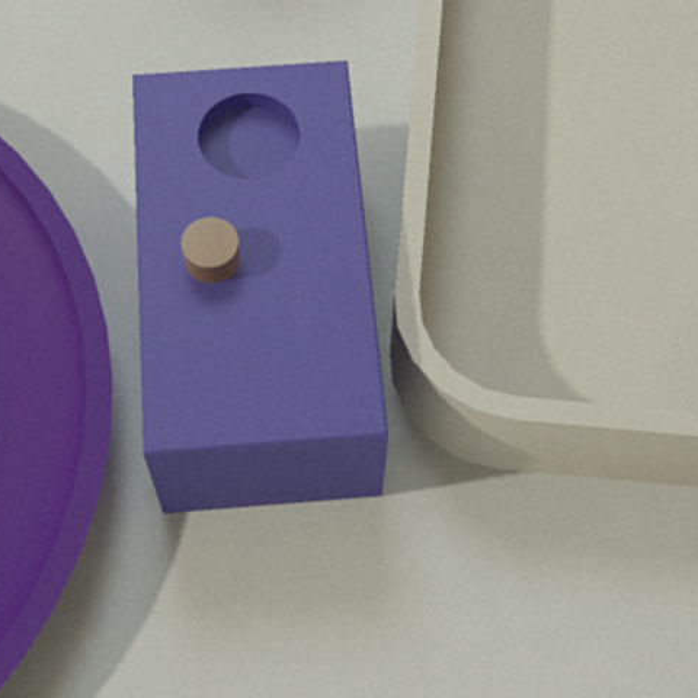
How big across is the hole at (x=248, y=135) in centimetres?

About 2.0 cm

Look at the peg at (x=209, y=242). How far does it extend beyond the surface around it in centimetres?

About 0.6 cm

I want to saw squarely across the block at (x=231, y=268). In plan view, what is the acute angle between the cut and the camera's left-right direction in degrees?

About 7°

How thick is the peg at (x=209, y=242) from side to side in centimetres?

About 1.0 cm

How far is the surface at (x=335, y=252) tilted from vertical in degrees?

About 90°

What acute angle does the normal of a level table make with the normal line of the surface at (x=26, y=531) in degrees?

About 23°

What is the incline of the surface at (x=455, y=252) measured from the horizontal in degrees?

About 0°

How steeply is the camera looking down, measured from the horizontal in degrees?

About 65°

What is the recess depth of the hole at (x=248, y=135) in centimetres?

About 0.5 cm

